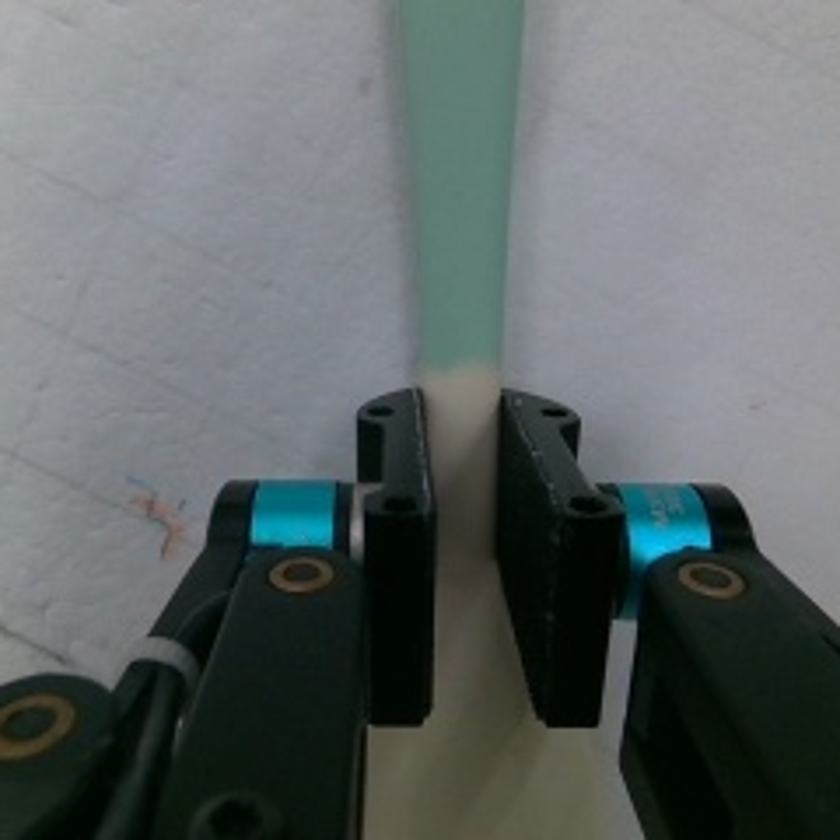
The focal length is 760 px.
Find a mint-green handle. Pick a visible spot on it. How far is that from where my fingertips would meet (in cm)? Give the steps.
Where the fingertips would meet: pixel (453, 470), depth ≈ 11.4 cm
Mint-green handle: pixel (456, 218), depth ≈ 9.9 cm
Forward = object depth - fingertip depth = 9.9 - 11.4 = -1.5 cm
Right of the fingertips ≈ -0.1 cm
Down from the fingertips ≈ -3.4 cm
Distance = sqrt(forward^2 + right^2 + down^2) = sqrt((-1.5)^2 + (-0.1)^2 + (-3.4)^2) = 3.7 cm
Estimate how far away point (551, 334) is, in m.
0.107
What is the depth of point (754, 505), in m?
0.109
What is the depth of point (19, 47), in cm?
10.5
